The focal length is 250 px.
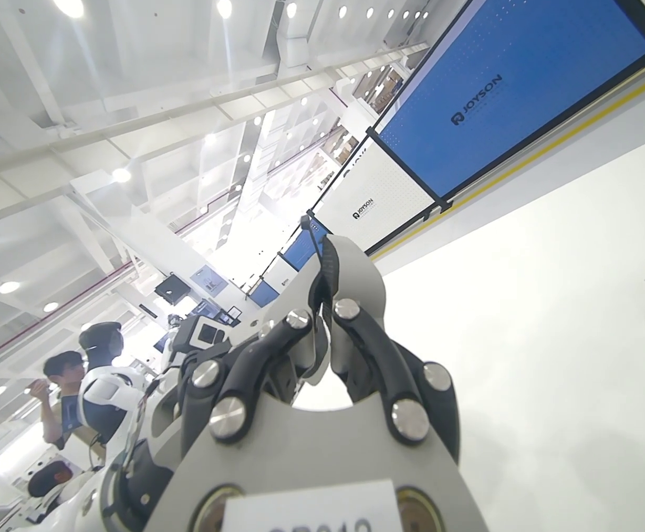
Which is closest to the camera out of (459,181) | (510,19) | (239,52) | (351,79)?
(510,19)

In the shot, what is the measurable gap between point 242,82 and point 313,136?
264.6 centimetres

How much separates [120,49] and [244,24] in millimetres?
3050

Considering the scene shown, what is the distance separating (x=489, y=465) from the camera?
195 millimetres

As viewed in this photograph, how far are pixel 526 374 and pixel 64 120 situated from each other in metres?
7.847

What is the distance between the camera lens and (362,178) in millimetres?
2553

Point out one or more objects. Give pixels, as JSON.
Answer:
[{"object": "zip tie", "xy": [306, 221]}]

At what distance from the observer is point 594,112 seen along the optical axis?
4.753 ft

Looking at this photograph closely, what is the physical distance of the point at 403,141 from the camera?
84.09 inches

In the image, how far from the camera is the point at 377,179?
2.483 m

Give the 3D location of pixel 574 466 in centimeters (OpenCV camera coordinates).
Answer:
(17.0, 13.4, 15.7)

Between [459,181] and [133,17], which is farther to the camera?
[133,17]

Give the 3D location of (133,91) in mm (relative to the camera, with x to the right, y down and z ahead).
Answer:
(-4289, -4014, 5297)

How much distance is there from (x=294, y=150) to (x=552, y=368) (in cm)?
895.5

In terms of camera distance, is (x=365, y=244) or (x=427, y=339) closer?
(x=427, y=339)

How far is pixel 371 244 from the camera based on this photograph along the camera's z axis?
10.144 ft

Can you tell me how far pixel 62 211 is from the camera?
5176 mm

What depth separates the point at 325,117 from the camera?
26.886ft
